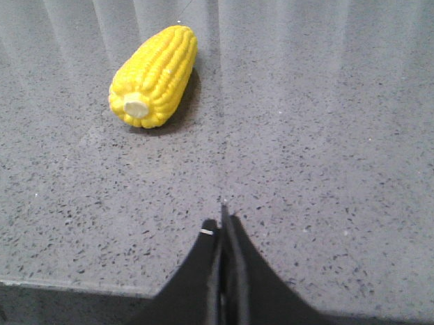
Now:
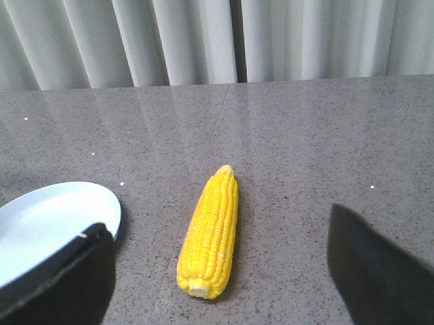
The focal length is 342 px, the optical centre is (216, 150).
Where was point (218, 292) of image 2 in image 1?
[161, 115]
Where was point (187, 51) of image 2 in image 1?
out of view
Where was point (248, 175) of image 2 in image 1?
[211, 48]
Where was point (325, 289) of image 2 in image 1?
[295, 121]
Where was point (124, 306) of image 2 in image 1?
[40, 141]
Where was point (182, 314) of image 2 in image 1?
[115, 145]
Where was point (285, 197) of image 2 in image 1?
[253, 61]
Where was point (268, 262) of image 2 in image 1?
[228, 105]
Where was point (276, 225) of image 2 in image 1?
[241, 80]
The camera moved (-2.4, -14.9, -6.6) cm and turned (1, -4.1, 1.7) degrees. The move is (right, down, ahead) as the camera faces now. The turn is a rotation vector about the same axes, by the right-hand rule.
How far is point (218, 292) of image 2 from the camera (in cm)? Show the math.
In image 1: (161, 115)
Lens distortion: small
Corrected for the turn = (161, 115) rotated by (-1, 4.1, -1.7) degrees = (185, 123)
Disparity in y = 123 - 292 = -169 px
Pixels from centre = 123 - 150 = -27 px
Depth = (focal length * move down - pixels from centre * move ahead) / disparity = (342 * (-14.9) - (-27) * (-6.6)) / (-169) = (-5095.8 - 178.2) / (-169) = -5274 / (-169) = 31.2 cm
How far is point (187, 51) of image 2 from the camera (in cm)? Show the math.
In image 1: out of view, so can't triangulate
Depth by eye: about 74.8 cm
